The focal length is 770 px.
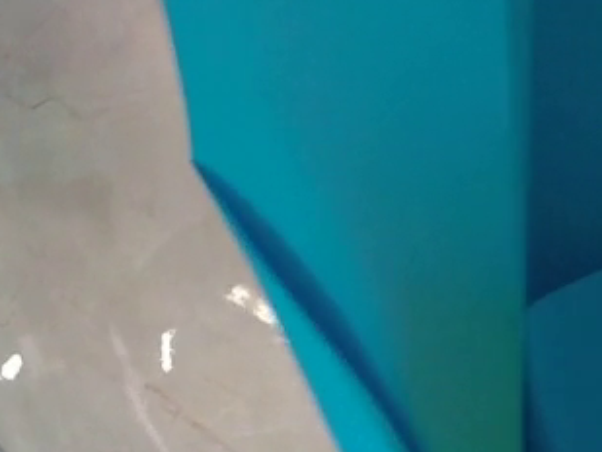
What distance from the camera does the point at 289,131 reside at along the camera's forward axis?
0.124 metres

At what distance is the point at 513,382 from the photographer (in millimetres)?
109

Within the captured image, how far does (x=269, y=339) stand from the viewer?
14.6cm

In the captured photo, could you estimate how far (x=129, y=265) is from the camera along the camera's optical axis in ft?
0.565

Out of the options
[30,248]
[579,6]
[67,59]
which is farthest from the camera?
[30,248]

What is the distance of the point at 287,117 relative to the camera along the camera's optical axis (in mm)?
123

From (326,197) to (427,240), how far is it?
0.063 feet

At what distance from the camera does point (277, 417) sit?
0.153 m

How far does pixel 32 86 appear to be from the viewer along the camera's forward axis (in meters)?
0.175

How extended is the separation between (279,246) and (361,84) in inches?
1.40

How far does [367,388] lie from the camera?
0.131 metres

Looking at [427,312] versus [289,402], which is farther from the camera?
[289,402]

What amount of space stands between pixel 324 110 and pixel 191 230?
0.152ft

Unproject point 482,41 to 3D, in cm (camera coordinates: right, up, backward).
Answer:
(2.2, 2.3, -9.7)

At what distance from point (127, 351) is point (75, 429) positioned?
0.182 feet

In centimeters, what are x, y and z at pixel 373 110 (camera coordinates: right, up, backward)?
(1.0, 1.7, -11.2)

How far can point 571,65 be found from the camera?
90mm

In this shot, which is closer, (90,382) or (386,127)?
(386,127)

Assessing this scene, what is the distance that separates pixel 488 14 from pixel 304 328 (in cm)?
6.5

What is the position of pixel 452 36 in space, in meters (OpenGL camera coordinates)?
(0.019, 0.024, -0.099)

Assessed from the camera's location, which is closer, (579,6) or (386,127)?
(579,6)

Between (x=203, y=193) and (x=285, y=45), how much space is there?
3.8 cm

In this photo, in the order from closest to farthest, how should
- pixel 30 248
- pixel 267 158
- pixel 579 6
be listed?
pixel 579 6, pixel 267 158, pixel 30 248
